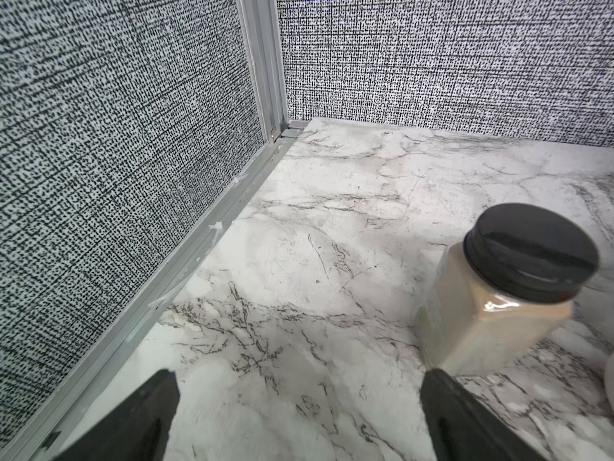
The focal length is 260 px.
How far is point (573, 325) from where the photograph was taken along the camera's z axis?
7.52 inches

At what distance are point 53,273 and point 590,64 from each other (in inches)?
23.06

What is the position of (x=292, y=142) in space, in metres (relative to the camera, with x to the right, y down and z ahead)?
(-0.023, -0.128, 0.404)

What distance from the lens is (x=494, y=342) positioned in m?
0.13

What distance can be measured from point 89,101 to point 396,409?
31.8 centimetres

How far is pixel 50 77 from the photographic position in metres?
0.18

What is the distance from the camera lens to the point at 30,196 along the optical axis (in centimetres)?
18.4

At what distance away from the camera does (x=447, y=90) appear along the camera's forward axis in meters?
0.37

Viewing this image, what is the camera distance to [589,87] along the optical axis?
0.32m

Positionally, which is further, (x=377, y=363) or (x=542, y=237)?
(x=377, y=363)

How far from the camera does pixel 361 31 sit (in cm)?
36.7

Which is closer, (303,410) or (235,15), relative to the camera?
(303,410)

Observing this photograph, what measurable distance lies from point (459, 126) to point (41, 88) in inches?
18.29

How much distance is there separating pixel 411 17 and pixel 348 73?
9.7 centimetres

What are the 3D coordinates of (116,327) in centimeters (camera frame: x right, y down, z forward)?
(-19.7, 9.3, 25.3)

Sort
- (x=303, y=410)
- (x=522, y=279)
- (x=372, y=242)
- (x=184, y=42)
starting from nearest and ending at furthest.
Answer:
(x=522, y=279) < (x=303, y=410) < (x=372, y=242) < (x=184, y=42)

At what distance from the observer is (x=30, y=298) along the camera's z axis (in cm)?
19.5

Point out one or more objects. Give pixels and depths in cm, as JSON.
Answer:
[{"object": "black lid", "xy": [507, 287], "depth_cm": 10.7}]
